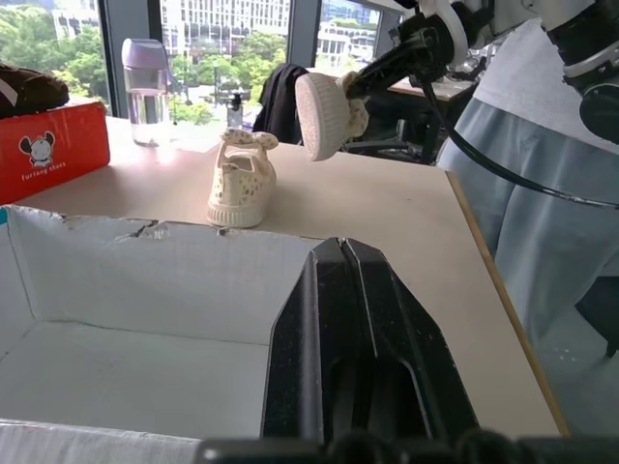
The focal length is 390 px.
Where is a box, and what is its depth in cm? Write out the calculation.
Position in the image: (48, 149)
Opposite edges: (43, 113), (58, 184)
Apparent size = √((58 - 43)² + (184 - 113)²) = 73 px
True size ≈ 8.1 cm
Distance from the camera = focal length · true size / apparent size = 390 · 8.1 / 73 = 43.3 cm
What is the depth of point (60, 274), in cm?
23.4
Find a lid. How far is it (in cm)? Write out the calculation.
Position in the image: (142, 53)
Opposite edges: (122, 54), (165, 54)
Apparent size = 165 - 122 = 43 px
True size ≈ 6.3 cm
Distance from the camera = focal length · true size / apparent size = 390 · 6.3 / 43 = 57.1 cm
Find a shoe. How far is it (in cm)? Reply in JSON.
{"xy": [244, 173], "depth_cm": 38.8}
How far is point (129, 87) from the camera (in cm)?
58.3
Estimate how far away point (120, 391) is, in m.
0.22
